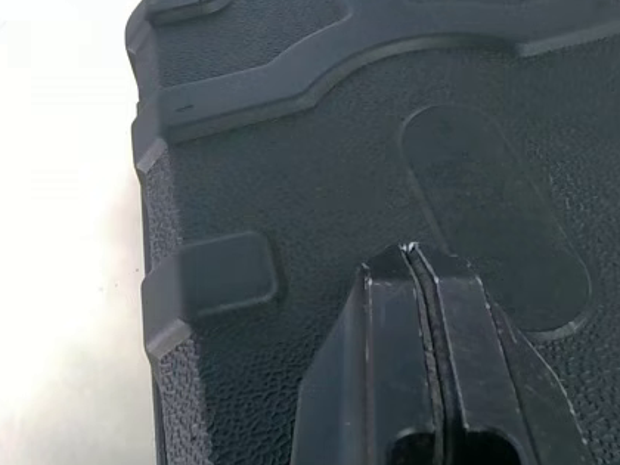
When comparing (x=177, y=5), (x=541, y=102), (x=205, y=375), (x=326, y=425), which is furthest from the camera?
(x=177, y=5)

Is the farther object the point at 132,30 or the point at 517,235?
the point at 132,30

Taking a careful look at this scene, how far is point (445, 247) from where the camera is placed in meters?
0.105

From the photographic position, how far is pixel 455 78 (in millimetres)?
133

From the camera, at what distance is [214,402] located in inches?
3.83

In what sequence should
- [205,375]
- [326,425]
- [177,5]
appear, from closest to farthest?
[326,425] → [205,375] → [177,5]

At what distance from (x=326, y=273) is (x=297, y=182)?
0.024 metres

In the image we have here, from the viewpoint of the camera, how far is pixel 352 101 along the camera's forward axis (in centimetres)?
13.2

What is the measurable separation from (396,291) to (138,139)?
8.6 centimetres

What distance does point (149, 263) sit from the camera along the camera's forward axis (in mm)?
127

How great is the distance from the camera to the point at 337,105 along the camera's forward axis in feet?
0.431

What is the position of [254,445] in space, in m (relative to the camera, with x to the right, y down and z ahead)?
(-0.008, 0.033, 0.091)

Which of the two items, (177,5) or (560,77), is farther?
(177,5)

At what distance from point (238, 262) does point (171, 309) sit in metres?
0.015

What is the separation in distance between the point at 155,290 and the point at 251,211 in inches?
0.94

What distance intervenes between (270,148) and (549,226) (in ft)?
0.197

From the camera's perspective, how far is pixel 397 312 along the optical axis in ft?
0.231

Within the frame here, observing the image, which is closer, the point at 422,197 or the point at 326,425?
the point at 326,425

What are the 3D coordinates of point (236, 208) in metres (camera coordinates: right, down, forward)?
(-0.014, -0.005, 0.120)

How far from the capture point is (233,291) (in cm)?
10.7

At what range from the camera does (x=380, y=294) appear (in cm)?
7.4

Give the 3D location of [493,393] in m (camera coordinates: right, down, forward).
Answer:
(0.020, 0.017, 0.060)
